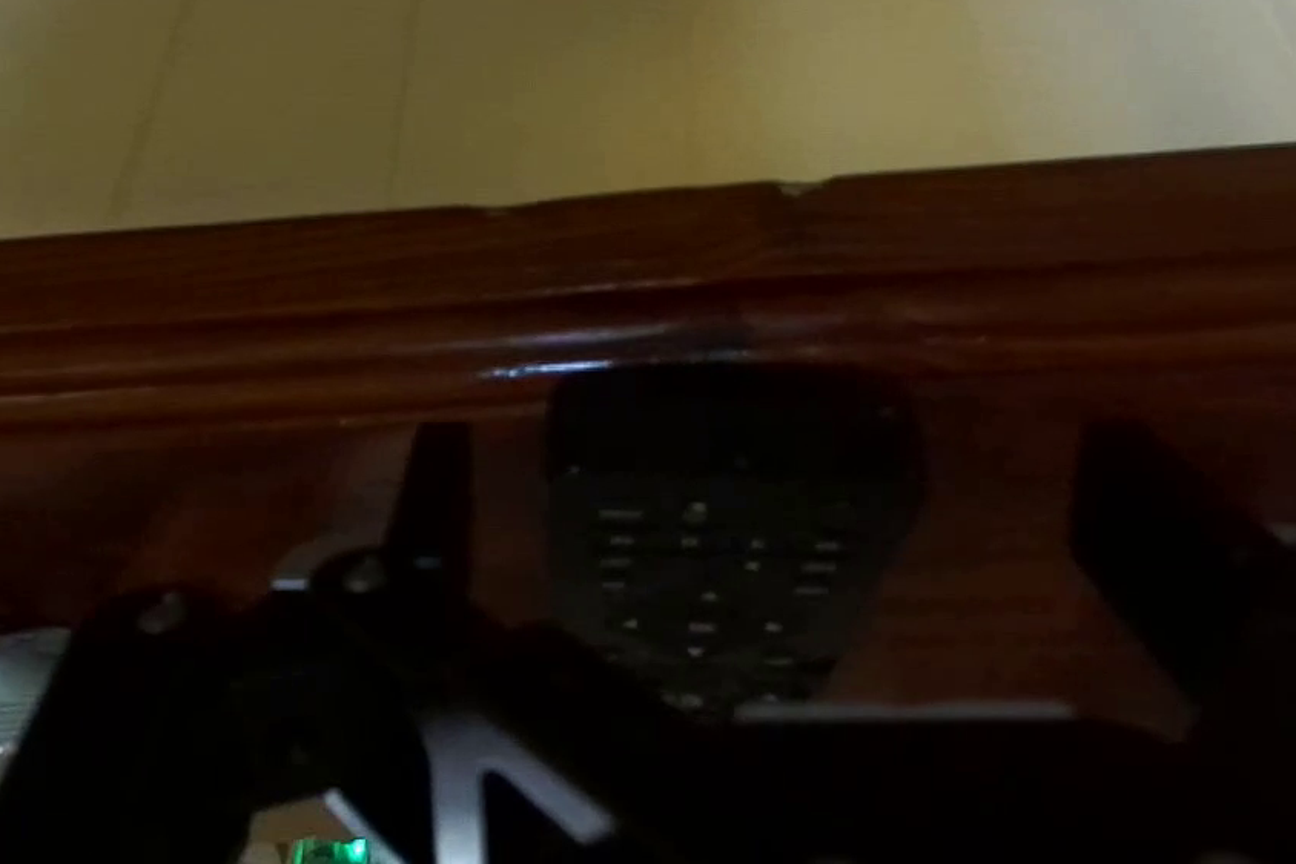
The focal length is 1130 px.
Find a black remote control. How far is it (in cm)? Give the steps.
Location: (731, 525)
Edges: (547, 546), (907, 533)
Size in pixels = √((907 − 547)² + (546 − 533)²) = 360 px
Physical size ≈ 5.8 cm
Depth = focal length × physical size / size in pixels = 1130 × 5.8 / 360 = 18.2 cm
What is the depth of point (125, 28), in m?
0.385
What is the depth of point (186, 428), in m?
0.193
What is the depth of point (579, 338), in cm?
18.1
